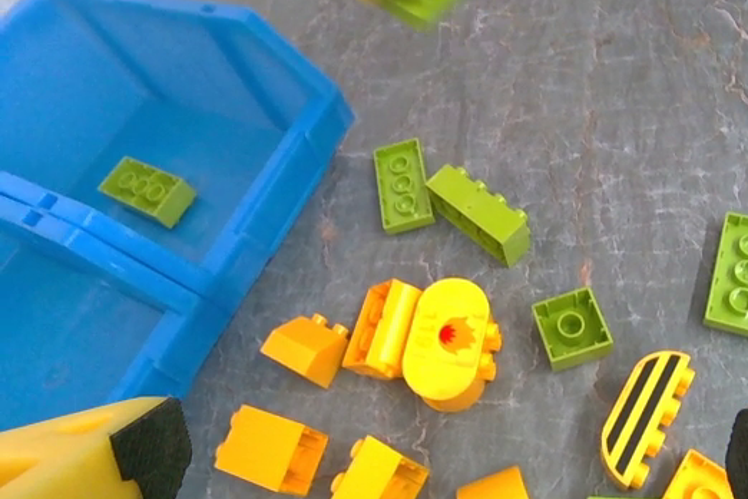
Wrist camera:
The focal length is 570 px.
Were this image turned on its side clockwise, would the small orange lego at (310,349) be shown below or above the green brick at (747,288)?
Above.
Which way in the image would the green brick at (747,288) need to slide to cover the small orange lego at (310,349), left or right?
Left.
